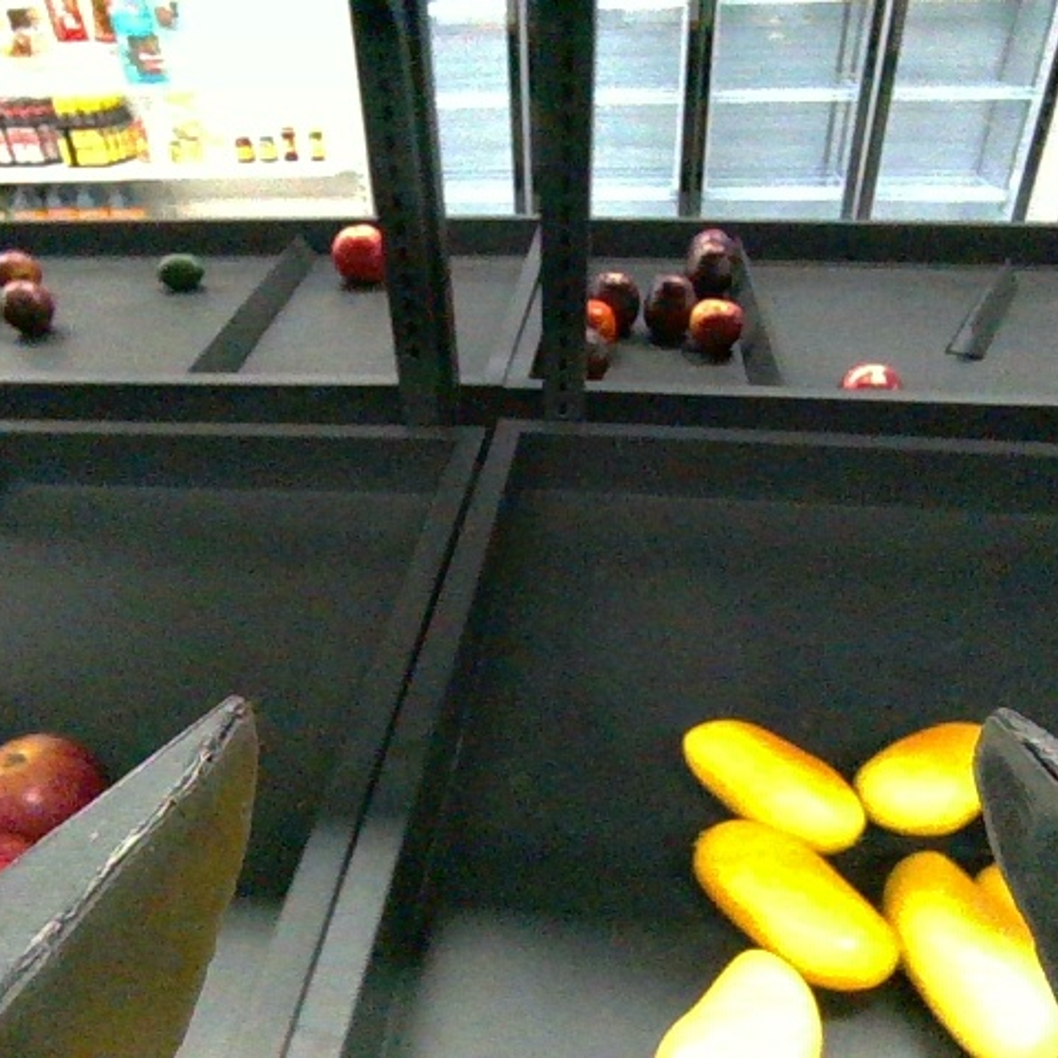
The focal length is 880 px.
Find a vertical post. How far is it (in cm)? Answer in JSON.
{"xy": [400, 199], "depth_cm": 76.8}
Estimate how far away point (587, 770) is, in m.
0.602
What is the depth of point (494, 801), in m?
0.579
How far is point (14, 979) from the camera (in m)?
0.061
